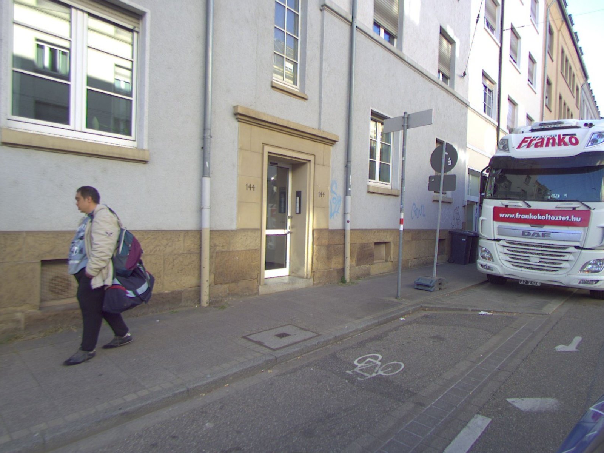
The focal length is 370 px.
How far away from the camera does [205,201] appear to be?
214 inches

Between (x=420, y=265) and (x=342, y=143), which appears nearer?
(x=342, y=143)

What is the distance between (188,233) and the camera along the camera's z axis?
17.6ft

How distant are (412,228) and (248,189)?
5877 millimetres

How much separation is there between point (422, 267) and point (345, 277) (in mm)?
3502

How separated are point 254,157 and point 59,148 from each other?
9.32 feet

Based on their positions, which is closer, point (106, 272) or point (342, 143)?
point (106, 272)

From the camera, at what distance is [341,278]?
808 centimetres

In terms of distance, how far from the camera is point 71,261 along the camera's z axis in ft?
11.5

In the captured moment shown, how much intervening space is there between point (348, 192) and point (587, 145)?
15.4 feet

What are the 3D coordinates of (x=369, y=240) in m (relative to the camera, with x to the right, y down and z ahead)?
(1.59, 0.31, 8.89)

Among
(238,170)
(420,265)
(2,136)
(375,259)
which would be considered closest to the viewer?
(2,136)

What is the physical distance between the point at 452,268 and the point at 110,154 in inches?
362

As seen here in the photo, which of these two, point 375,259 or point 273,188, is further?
point 375,259

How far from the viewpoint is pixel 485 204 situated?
8.48 metres

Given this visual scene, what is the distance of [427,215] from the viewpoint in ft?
36.9

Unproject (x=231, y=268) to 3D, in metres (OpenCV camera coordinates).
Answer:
(-1.13, 0.64, 5.95)

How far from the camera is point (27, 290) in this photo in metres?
3.98

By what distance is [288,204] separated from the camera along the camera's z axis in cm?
747

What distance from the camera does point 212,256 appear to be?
5674mm

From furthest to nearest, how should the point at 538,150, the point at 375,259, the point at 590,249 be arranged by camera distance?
the point at 375,259 → the point at 538,150 → the point at 590,249

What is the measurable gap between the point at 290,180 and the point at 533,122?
5.64 meters

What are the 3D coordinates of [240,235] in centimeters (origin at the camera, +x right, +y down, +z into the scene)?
(-99, 15, 602)
